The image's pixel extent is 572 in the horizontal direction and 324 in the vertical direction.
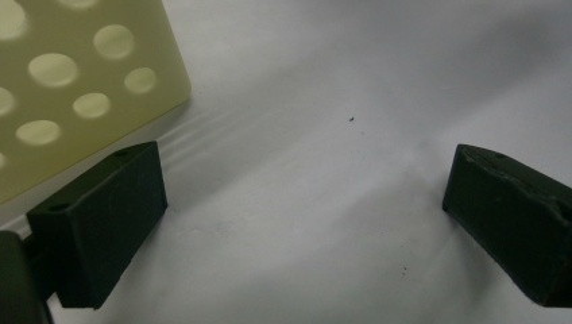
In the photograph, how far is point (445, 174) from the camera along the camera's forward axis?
10.1 centimetres

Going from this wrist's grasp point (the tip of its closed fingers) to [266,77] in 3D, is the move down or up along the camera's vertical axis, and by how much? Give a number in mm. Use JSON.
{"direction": "up", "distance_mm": 29}

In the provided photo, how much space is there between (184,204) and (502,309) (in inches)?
3.96

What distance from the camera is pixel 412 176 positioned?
10.0 cm

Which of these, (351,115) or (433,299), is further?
(351,115)

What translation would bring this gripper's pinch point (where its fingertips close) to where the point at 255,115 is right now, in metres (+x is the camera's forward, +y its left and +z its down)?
(0.001, 0.016, -0.013)

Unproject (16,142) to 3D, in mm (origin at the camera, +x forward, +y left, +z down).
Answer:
(77, 72, -5)

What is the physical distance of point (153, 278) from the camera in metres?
0.087

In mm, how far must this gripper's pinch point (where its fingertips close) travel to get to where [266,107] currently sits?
20

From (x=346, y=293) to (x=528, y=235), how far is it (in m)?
0.047

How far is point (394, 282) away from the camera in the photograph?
86 mm

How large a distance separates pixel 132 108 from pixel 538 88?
0.154 metres

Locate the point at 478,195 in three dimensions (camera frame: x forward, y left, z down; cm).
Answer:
(7.1, -4.7, 0.8)

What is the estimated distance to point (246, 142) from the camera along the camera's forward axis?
10.5cm

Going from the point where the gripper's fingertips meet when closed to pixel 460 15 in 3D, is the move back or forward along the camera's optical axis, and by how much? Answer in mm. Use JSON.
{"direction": "forward", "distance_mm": 27}

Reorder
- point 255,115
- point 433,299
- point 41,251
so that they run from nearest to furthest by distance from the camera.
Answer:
point 41,251
point 433,299
point 255,115

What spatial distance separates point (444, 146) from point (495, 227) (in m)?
0.044

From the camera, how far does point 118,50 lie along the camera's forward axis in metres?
0.075

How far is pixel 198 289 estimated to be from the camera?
0.280ft

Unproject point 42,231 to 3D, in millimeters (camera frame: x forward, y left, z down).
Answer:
(55, 46, 13)

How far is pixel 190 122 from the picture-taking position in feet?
0.353

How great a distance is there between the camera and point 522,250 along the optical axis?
60mm

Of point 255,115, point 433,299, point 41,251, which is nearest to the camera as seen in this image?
point 41,251

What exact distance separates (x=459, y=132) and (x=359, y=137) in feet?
0.124

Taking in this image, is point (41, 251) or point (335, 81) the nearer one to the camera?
point (41, 251)

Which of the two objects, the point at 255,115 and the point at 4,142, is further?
the point at 255,115

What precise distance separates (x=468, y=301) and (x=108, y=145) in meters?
0.123
